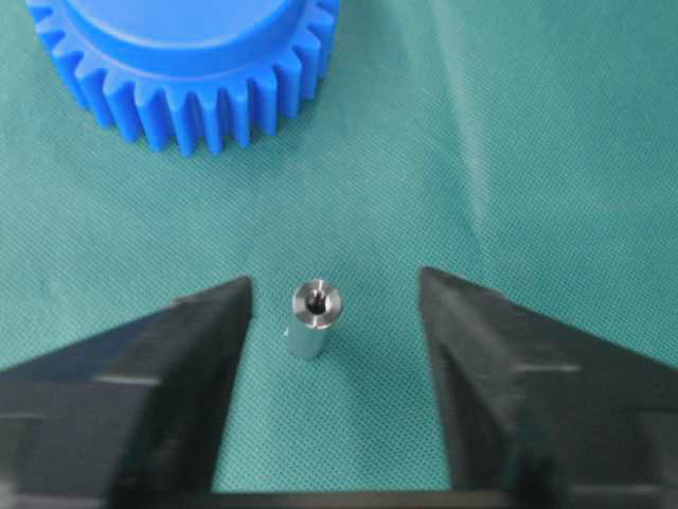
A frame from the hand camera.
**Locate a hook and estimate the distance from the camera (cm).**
I can't find the hook in this picture.

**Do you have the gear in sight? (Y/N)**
Y

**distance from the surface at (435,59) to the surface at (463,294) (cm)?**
about 12.3 cm

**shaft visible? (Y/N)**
Y

